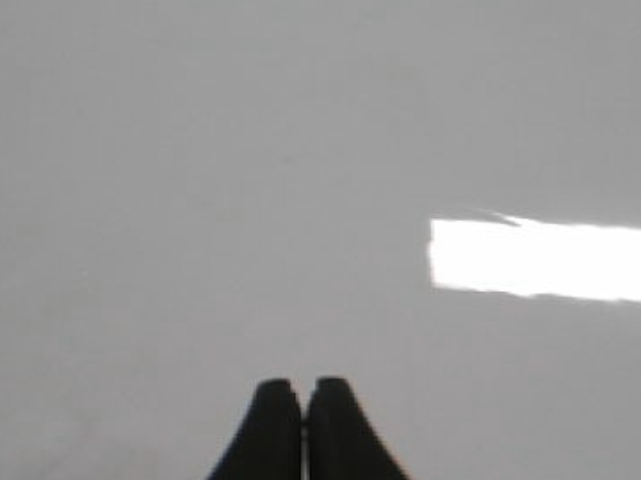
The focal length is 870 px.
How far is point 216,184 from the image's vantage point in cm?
29.1

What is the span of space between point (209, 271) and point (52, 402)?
0.06 meters

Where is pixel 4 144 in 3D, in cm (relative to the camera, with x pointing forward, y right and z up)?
(32.2, -11.7, 3.5)

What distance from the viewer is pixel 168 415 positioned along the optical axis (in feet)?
0.84

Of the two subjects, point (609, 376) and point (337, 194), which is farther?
point (337, 194)

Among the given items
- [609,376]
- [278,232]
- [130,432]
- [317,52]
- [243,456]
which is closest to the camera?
[243,456]

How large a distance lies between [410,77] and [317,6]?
51 millimetres

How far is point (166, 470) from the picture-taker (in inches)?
9.81

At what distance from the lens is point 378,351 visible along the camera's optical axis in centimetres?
25.1

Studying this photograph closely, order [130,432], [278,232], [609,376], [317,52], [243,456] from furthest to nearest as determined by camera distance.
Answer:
[317,52]
[278,232]
[130,432]
[609,376]
[243,456]

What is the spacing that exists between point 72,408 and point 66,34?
0.15 metres

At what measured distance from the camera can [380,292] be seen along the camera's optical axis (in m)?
0.26

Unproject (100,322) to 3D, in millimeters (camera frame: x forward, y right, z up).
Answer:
(277, -70, -26)

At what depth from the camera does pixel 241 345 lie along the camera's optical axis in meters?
0.26

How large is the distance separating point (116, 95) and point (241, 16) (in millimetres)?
55

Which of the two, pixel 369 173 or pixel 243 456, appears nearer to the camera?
pixel 243 456

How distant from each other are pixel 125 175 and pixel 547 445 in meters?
0.16

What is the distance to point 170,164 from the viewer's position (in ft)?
0.98

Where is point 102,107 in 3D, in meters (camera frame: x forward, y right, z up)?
(0.320, -0.081, 0.049)

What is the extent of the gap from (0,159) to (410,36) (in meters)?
0.15

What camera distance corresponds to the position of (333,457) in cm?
9.1

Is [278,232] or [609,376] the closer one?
[609,376]

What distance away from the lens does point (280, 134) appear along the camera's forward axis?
0.29 metres
